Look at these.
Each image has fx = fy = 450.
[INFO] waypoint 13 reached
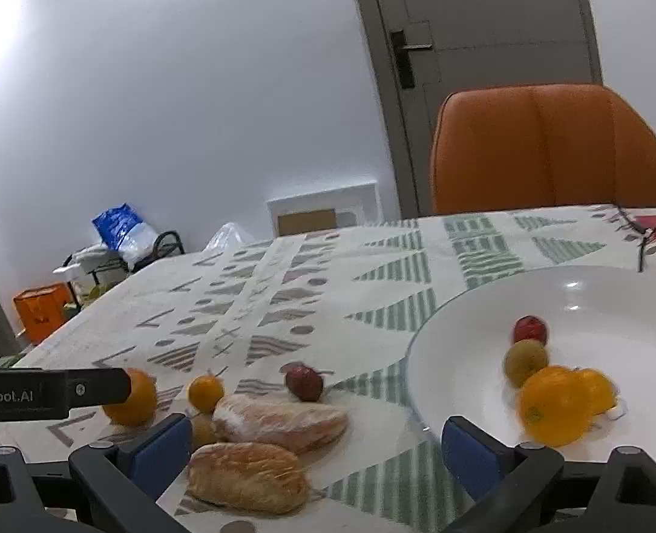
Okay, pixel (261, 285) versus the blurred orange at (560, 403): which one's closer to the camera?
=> blurred orange at (560, 403)
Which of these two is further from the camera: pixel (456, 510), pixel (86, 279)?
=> pixel (86, 279)
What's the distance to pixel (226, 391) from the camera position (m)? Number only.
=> 0.301
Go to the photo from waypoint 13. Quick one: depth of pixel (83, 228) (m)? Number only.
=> 2.088
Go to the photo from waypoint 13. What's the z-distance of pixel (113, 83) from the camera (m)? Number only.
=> 1.772
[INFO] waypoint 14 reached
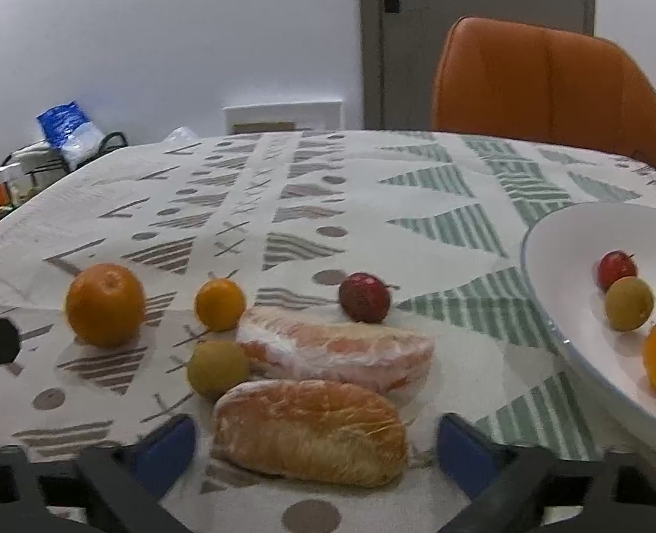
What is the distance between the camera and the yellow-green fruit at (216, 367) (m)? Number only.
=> 0.165
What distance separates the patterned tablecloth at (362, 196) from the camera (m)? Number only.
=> 0.331
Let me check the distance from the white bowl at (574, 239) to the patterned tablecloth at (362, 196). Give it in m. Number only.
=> 0.157
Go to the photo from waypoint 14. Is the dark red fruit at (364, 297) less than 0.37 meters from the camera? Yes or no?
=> Yes.
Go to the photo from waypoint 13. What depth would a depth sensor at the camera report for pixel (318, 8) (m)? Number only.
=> 1.521
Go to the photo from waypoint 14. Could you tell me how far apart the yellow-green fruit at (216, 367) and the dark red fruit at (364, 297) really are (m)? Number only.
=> 0.074
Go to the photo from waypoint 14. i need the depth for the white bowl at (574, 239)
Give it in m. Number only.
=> 0.222
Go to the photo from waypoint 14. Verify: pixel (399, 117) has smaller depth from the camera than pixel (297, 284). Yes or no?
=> No.
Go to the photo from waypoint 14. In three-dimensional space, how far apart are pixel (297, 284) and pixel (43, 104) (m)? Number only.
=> 2.070
